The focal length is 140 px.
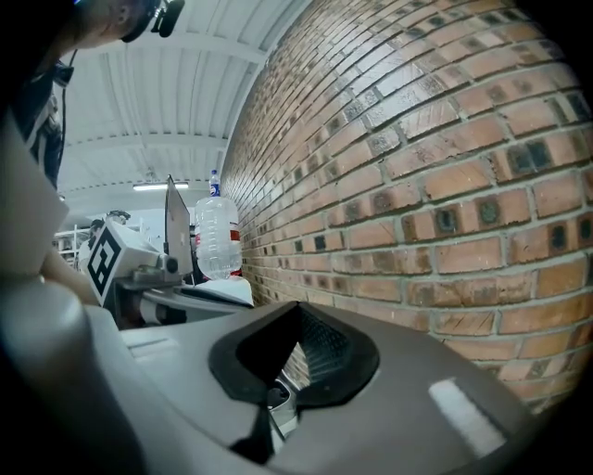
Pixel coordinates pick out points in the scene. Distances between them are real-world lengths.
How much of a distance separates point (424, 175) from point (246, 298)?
77.9 centimetres

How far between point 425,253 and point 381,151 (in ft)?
0.699

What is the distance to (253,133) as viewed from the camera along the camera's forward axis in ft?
2.650

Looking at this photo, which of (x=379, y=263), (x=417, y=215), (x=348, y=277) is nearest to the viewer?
(x=417, y=215)

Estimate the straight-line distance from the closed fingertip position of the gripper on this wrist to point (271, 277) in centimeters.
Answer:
65.3

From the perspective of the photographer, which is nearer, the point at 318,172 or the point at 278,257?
the point at 318,172

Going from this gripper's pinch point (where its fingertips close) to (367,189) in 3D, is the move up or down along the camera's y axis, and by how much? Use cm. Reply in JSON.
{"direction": "up", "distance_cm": 14.9}

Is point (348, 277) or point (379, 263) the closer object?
point (379, 263)

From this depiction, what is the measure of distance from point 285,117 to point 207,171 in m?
3.062

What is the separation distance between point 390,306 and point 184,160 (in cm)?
340.5

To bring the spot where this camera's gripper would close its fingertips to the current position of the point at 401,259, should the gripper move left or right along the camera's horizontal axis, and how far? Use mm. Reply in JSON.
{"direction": "right", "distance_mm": 201}

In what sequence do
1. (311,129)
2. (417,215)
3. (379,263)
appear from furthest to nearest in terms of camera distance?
(311,129), (379,263), (417,215)

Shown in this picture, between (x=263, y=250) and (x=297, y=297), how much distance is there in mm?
346

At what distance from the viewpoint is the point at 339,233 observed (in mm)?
346

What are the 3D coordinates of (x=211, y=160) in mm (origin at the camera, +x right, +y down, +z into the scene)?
(-1742, -1480, 2332)

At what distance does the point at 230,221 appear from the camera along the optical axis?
2.279 feet

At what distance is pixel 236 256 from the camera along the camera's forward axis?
70.5cm

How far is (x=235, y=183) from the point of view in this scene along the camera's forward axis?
1.223 m

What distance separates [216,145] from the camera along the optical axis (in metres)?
1.839

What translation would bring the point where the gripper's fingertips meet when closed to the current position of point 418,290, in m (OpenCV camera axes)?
(0.227, 0.051, 0.096)

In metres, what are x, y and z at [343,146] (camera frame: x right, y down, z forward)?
(0.110, -0.220, 0.307)

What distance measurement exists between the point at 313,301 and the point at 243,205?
885mm

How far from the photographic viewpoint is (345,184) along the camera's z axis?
32.0 cm

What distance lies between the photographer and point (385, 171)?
23.8cm

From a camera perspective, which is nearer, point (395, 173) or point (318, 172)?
point (395, 173)

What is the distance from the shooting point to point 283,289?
2.029 ft

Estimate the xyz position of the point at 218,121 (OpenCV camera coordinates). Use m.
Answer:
(-1.166, -1.631, 1.520)
